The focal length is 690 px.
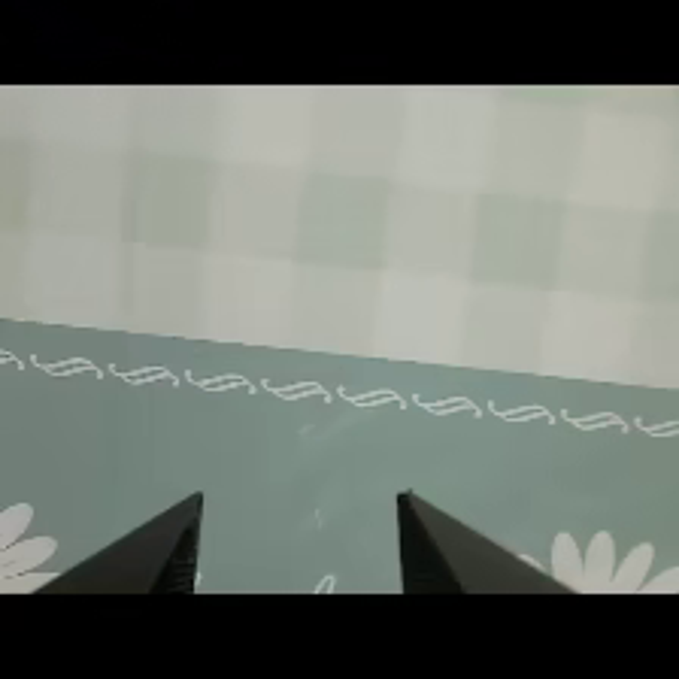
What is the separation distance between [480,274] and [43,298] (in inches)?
7.86

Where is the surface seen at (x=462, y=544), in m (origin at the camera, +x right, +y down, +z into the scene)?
(0.038, 0.038, 0.158)

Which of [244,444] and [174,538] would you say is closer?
[174,538]

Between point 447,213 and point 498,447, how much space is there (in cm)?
11.2

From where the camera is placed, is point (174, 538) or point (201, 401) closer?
point (174, 538)

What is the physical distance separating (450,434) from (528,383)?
1.73 inches

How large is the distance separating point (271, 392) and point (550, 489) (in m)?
0.14

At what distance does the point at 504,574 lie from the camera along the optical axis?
0.463ft

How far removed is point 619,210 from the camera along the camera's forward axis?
12.53 inches

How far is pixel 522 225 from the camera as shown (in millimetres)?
318

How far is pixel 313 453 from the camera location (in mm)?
329

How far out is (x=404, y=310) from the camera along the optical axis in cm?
32.2

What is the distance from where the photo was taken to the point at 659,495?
335 millimetres

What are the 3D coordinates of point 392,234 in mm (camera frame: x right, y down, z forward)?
(44, -65, 317)

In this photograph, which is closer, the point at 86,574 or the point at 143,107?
the point at 86,574

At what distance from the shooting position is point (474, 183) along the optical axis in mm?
315

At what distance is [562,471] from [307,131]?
0.650 feet

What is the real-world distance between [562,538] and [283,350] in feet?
0.53

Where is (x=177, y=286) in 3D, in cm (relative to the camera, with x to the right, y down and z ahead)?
(-5.4, -4.2, 31.8)

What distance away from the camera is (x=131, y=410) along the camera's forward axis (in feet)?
1.06

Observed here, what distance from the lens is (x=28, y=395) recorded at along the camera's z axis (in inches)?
12.68
